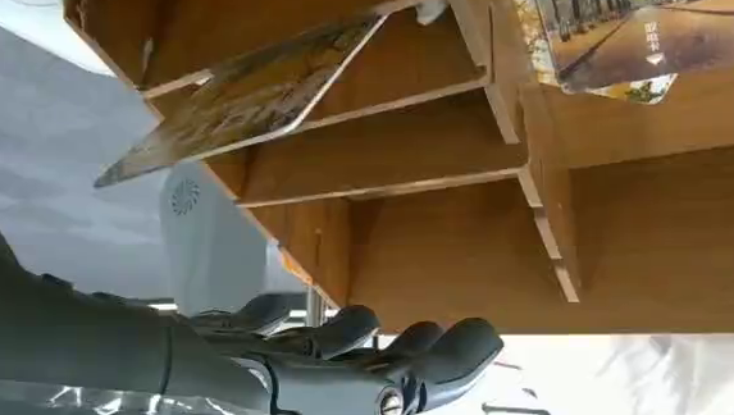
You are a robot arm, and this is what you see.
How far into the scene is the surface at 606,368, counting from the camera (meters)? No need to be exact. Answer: 0.61 m.
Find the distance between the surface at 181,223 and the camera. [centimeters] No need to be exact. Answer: 131 cm.
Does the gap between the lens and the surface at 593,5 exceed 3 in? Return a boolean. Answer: True
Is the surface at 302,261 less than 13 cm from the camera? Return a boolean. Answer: False
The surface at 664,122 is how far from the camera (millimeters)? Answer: 191 mm.
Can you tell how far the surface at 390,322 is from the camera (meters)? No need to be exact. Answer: 0.23 m.
